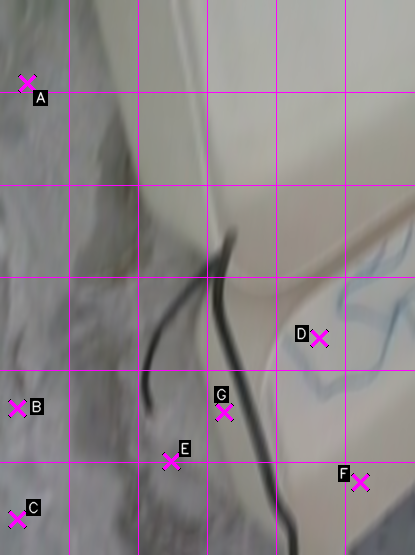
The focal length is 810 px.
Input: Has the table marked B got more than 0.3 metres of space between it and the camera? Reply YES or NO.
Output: YES
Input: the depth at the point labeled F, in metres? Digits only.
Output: 0.629
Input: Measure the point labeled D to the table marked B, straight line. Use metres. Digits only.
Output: 0.242
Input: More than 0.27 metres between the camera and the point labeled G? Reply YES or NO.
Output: YES
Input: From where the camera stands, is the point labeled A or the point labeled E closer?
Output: point labeled A
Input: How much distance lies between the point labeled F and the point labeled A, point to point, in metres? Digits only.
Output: 0.406
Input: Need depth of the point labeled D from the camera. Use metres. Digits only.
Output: 0.588
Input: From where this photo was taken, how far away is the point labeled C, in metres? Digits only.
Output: 0.461
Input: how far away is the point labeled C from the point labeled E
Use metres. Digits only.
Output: 0.117
